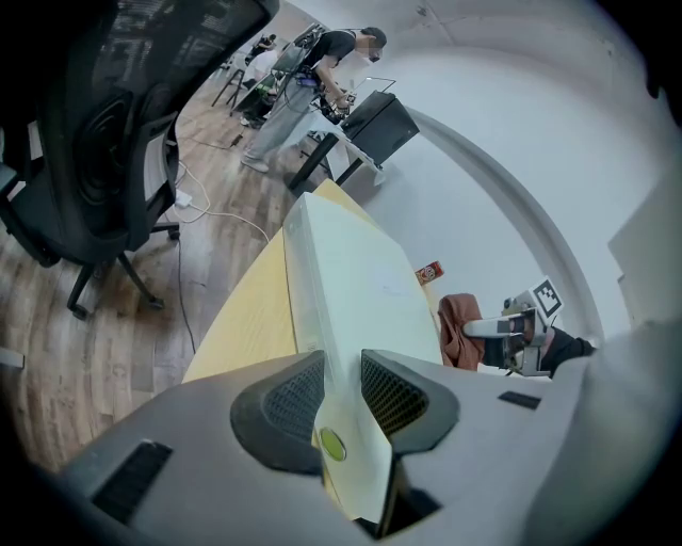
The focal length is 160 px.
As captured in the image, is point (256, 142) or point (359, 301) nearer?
point (359, 301)

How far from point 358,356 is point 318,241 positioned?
10.2 cm

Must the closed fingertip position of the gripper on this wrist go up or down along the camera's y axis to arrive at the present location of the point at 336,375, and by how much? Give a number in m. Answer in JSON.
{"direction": "down", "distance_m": 0.023}

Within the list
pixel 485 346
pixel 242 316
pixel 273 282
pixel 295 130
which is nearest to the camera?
pixel 242 316

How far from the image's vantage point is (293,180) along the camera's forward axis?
1486mm

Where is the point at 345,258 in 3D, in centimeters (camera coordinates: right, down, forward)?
(0.4, -1.2, 15.1)

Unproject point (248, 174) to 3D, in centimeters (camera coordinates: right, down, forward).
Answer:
(-83.7, -87.7, 120.3)

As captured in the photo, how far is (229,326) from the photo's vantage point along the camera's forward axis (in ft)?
0.355

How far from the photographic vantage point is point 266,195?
4.119 ft

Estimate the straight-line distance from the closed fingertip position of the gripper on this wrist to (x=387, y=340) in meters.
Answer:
0.046

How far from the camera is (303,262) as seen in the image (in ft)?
0.473

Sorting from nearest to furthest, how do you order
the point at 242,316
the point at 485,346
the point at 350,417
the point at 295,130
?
1. the point at 350,417
2. the point at 242,316
3. the point at 485,346
4. the point at 295,130

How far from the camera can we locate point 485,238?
82.6 centimetres

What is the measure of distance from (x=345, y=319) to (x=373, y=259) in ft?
0.280

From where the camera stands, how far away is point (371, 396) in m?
0.095

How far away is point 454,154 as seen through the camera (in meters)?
1.035

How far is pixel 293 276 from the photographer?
0.503ft

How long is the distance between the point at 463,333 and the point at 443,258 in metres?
0.964

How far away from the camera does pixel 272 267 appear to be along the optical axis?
0.527 ft

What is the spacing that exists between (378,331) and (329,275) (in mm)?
66

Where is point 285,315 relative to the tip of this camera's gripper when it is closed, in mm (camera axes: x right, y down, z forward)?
(-62, -12, 35)

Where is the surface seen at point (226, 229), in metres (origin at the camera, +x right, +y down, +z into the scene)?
(-0.729, -0.264, 0.874)

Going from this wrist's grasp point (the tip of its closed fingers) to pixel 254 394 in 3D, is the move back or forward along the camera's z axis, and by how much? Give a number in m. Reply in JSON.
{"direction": "back", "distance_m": 0.055}

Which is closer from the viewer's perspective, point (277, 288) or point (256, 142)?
point (277, 288)

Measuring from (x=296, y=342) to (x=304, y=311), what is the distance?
33mm

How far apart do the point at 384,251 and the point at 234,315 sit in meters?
0.191

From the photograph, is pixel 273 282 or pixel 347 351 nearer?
pixel 347 351
